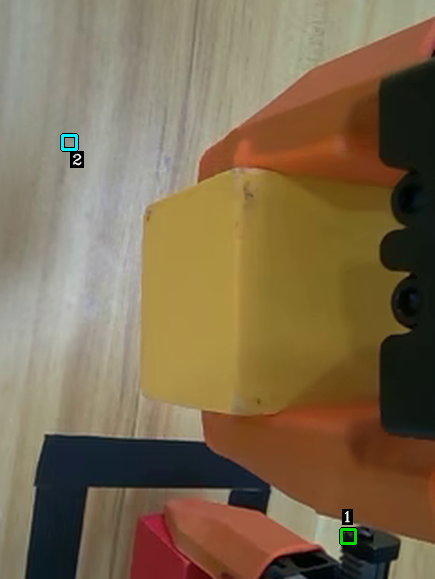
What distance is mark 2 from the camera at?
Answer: Around 24.6cm
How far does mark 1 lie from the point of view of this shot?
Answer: Around 20.9cm
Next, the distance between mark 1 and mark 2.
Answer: Around 15.8cm
